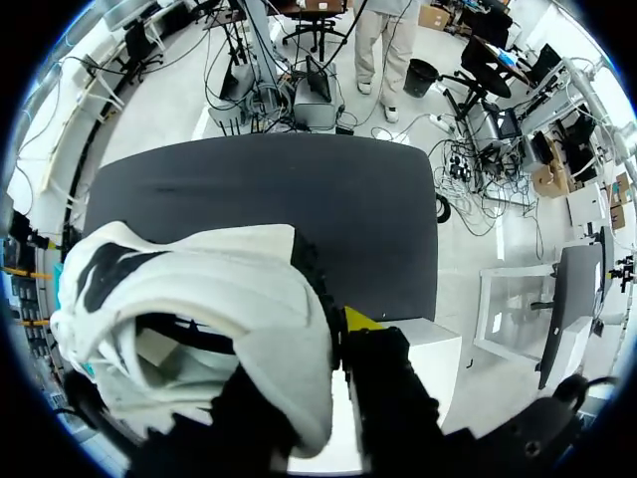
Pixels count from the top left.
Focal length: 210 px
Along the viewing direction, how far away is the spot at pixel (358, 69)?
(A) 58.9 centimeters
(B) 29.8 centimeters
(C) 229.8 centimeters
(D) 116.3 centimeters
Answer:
D
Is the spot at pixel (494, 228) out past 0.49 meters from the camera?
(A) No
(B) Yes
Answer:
B
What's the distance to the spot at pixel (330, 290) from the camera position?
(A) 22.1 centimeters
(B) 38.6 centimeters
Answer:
B
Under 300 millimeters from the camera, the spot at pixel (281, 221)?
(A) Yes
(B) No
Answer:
B
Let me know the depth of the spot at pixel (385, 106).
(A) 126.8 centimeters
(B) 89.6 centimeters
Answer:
A
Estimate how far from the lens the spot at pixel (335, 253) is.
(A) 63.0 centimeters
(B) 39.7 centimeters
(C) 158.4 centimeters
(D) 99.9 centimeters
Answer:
B
